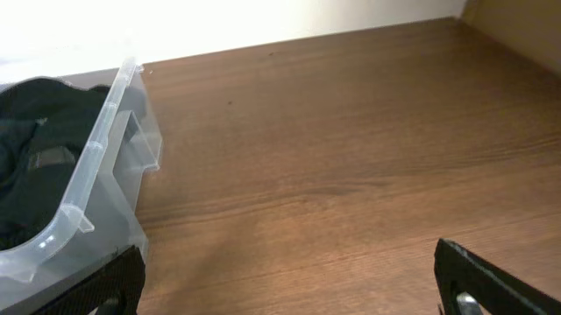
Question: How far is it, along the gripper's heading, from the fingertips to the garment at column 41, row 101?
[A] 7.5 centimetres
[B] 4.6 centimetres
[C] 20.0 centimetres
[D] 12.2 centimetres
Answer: [C] 20.0 centimetres

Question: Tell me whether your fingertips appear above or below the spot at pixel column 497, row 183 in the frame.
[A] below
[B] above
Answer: [A] below

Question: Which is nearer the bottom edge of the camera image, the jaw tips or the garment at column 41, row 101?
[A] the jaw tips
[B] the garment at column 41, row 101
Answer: [A] the jaw tips

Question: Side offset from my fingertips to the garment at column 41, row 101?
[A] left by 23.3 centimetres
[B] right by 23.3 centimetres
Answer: [A] left by 23.3 centimetres

